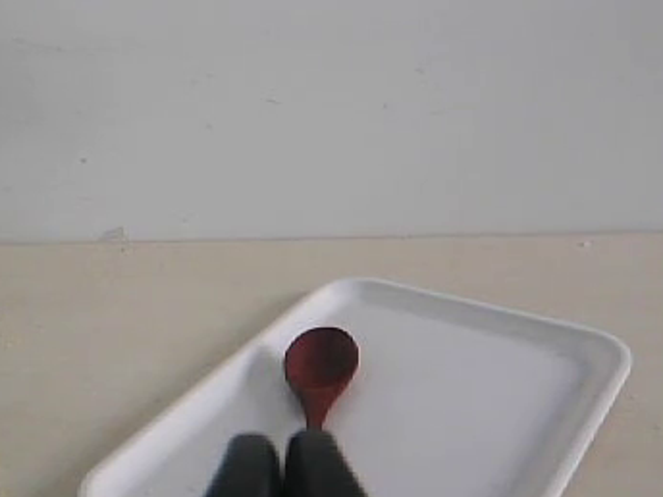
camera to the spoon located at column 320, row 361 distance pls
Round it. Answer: Maybe 53 cm.
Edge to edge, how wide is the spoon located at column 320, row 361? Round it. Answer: Probably around 4 cm.
